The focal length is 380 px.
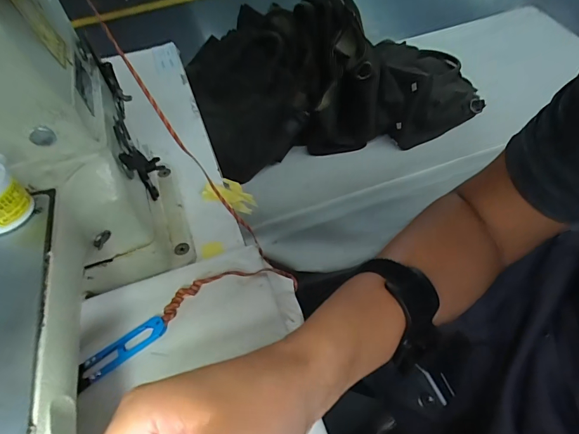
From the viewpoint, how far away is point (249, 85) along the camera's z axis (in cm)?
71.0

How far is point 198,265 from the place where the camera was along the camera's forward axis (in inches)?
15.18

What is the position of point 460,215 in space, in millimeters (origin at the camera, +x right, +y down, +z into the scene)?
(151, -2, 326)

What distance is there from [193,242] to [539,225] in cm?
33.9

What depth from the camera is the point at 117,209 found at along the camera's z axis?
1.035ft

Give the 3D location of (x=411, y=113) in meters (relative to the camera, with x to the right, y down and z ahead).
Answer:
(0.237, -0.200, 0.722)

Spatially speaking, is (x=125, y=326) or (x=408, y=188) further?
(x=408, y=188)

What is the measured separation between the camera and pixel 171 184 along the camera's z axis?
1.572ft

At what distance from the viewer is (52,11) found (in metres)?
0.321

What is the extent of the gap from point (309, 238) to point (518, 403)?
466mm

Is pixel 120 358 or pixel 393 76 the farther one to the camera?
pixel 393 76

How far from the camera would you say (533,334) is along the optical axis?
38.3 cm

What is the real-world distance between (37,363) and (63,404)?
0.025 m

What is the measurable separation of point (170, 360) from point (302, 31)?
1.852 feet

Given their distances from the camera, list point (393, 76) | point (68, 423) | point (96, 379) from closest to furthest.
point (68, 423)
point (96, 379)
point (393, 76)

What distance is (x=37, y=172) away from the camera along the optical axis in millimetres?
287

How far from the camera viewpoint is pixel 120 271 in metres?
0.367

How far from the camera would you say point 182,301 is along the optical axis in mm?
357

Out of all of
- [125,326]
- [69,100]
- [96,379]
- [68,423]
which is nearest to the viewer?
[68,423]

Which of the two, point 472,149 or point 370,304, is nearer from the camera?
point 370,304

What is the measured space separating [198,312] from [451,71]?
0.756 metres

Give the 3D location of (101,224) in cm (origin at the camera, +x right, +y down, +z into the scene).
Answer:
(-15.1, 0.6, 32.2)

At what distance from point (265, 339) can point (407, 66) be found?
68.1 cm
